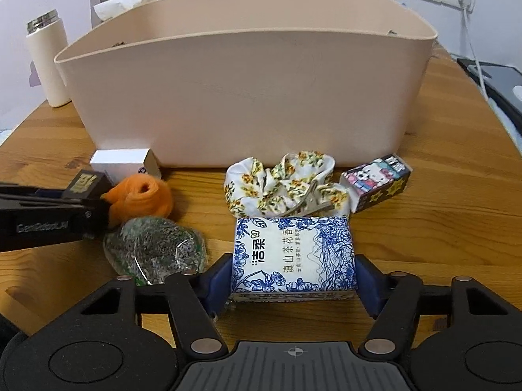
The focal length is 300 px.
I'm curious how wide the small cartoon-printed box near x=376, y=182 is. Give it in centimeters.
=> 3.0 centimeters
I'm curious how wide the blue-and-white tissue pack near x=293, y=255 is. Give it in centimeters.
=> 5.7 centimeters
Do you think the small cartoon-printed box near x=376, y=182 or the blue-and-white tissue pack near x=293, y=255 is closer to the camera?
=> The blue-and-white tissue pack
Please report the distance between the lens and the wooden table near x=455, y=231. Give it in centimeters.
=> 19.8 centimeters
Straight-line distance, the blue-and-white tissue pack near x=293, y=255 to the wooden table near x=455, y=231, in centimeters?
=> 13.7 centimeters
